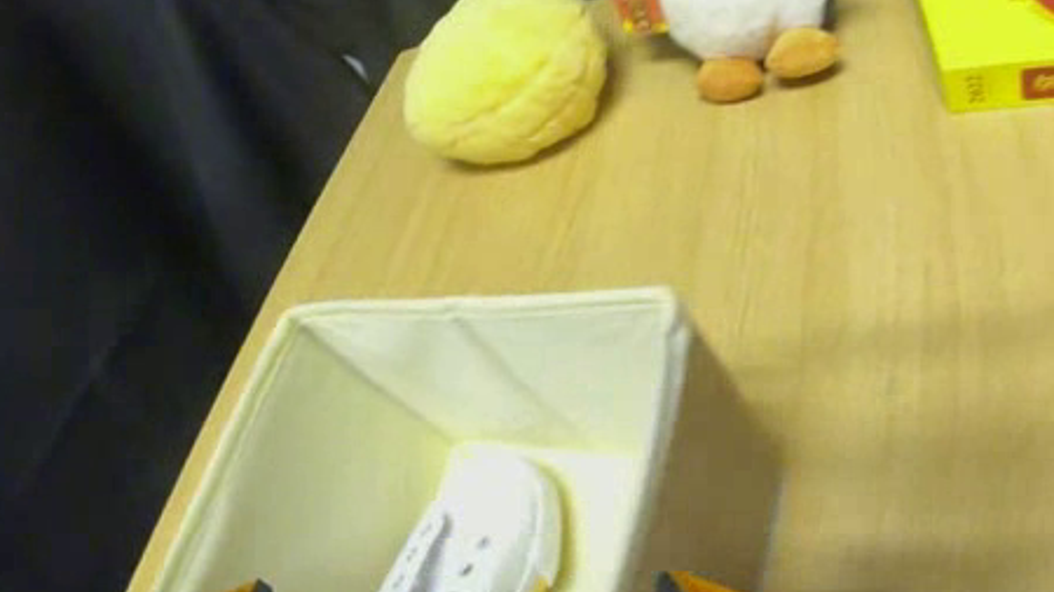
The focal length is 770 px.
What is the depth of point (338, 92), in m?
1.058
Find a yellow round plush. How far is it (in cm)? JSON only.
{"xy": [504, 80], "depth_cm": 52.1}
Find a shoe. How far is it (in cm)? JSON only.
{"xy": [504, 548], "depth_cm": 33.6}
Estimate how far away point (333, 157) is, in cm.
109.4
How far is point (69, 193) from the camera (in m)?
0.882
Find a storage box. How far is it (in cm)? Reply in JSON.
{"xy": [577, 377], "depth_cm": 29.9}
